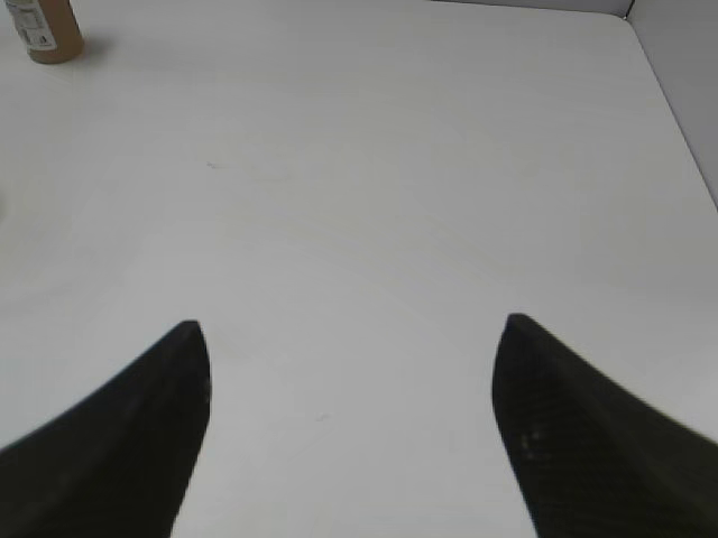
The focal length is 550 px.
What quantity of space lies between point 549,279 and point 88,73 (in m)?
0.436

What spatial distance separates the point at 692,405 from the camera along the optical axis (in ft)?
1.082

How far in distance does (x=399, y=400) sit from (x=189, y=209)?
0.209 metres

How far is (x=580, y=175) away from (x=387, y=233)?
0.172 m

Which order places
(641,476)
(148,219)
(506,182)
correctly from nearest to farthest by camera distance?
(641,476) → (148,219) → (506,182)

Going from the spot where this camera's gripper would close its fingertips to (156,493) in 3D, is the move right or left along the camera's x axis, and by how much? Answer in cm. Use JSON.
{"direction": "left", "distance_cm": 3.3}

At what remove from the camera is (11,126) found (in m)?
0.456

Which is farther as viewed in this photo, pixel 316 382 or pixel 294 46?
pixel 294 46

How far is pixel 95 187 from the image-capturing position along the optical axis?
41.8 cm

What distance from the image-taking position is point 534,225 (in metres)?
0.412

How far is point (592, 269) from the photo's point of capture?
0.389 m

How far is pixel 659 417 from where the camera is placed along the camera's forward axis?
81mm

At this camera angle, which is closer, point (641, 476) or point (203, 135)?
point (641, 476)

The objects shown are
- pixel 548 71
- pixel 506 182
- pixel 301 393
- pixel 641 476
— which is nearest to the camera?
pixel 641 476

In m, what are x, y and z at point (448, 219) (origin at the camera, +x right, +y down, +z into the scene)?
(0.065, -0.022, 0.414)

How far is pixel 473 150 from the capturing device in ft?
1.516

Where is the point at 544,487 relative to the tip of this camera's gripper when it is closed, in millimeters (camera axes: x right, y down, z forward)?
(33, 17, -23)

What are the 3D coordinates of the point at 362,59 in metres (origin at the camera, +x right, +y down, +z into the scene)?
(0.001, -0.184, 0.537)

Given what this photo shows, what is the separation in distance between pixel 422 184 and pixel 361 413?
19.3 cm

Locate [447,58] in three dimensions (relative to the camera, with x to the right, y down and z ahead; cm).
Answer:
(8.4, -18.7, 54.5)

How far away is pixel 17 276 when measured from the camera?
0.366m

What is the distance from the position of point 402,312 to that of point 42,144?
32.0 centimetres

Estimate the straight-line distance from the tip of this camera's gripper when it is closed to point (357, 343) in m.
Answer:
0.227

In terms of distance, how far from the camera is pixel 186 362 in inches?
4.06

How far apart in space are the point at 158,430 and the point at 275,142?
0.386 m

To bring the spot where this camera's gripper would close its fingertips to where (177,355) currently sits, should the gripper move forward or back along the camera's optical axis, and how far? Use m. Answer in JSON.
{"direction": "back", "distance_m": 0.021}

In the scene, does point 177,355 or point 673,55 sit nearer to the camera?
point 177,355
